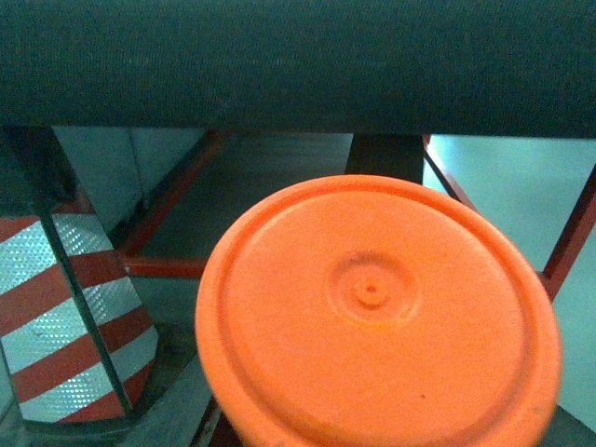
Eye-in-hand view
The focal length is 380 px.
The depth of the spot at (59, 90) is 186 mm.
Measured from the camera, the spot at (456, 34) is 159 mm away.
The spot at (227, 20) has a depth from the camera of 163 mm.
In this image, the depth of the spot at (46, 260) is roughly 559 mm.
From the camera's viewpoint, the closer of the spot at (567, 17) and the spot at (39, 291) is the spot at (567, 17).
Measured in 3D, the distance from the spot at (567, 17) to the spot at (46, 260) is 655 mm.
